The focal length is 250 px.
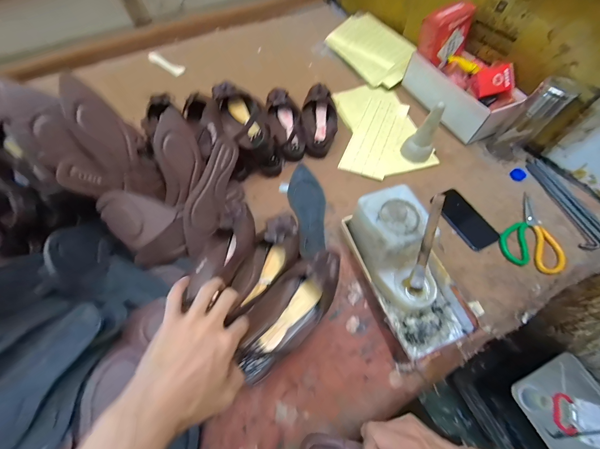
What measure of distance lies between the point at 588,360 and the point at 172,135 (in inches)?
51.11

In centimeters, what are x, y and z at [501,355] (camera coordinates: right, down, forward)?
(83.8, 54.7, 105.2)

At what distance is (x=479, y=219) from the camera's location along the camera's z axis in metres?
0.56

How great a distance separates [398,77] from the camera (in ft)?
2.44

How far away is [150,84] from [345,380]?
99.5 centimetres

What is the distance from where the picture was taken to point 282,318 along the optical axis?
0.42 m

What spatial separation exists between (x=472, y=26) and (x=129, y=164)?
0.84 meters

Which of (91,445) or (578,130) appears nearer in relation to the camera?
(91,445)

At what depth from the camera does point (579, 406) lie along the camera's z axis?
0.71 meters

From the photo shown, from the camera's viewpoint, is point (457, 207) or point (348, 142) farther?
point (348, 142)

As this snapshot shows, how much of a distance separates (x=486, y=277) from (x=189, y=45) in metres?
1.09

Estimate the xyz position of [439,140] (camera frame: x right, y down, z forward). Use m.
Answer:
(0.365, -0.220, 0.659)

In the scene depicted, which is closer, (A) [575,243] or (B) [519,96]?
(A) [575,243]

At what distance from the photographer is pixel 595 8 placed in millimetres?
496

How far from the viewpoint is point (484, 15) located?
612 millimetres

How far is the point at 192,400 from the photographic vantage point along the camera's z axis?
236 mm

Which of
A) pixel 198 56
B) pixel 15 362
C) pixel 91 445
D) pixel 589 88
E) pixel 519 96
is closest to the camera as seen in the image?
pixel 91 445

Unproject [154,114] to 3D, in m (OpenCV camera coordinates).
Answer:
(-0.336, -0.254, 0.582)

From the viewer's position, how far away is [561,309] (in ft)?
2.55

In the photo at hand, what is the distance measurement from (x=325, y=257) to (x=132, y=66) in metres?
0.91

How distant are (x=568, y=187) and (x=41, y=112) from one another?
1.02 metres

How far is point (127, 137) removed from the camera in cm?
43.5

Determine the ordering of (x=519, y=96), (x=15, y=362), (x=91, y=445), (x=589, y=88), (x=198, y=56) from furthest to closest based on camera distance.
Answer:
1. (x=198, y=56)
2. (x=519, y=96)
3. (x=589, y=88)
4. (x=15, y=362)
5. (x=91, y=445)
